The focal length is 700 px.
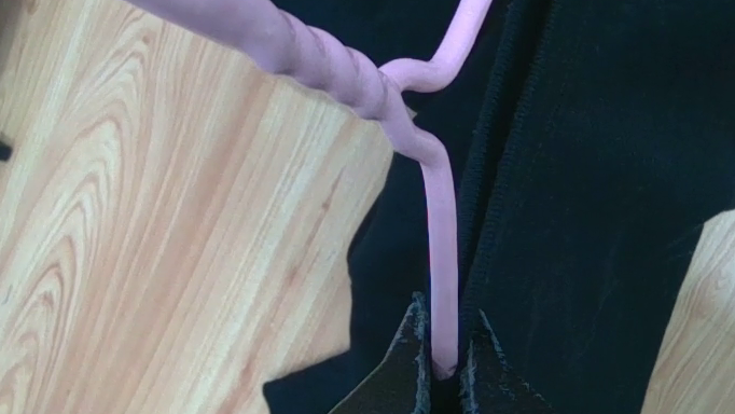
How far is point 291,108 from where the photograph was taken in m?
0.346

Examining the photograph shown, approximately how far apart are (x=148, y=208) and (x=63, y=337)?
0.294 feet

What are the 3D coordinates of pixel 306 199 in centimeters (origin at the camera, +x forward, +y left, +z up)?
(34.3, 2.8, 0.3)

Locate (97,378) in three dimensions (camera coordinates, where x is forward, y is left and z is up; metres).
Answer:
(0.388, 0.142, -0.092)

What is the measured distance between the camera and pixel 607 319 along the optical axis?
0.278m

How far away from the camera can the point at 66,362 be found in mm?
395

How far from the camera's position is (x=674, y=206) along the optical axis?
0.266 meters

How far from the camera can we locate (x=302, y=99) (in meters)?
0.344

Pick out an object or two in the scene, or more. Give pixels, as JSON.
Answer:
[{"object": "hanger", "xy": [443, 226]}]

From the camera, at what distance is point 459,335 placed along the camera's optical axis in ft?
0.407

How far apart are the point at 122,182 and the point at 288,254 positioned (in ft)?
0.332

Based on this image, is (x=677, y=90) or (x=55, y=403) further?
(x=55, y=403)

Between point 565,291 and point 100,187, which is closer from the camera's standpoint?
point 565,291

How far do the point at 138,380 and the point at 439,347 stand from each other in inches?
11.78

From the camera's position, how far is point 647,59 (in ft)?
0.830

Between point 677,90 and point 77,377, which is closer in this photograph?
point 677,90

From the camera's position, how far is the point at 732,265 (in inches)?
10.71

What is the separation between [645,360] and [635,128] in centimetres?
9.9
